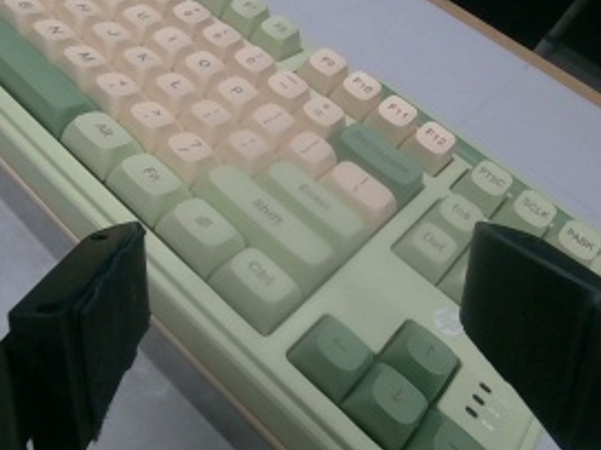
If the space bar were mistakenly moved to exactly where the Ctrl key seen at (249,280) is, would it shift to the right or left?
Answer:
right
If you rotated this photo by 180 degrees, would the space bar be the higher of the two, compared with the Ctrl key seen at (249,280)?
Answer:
no
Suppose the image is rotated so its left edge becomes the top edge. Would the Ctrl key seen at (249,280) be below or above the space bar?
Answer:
below
